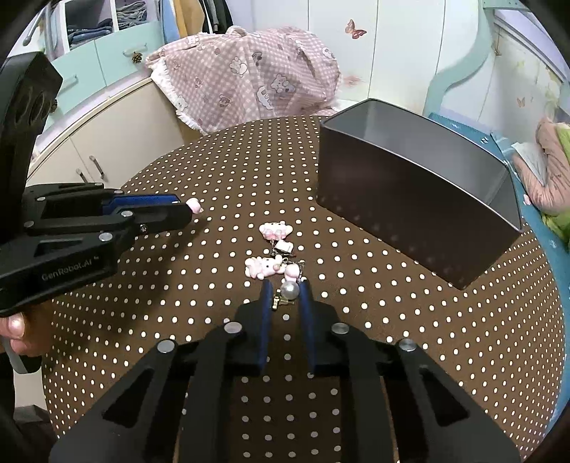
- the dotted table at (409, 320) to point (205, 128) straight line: 0.905 m
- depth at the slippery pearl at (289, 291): 0.125 m
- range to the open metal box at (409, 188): 0.108 m
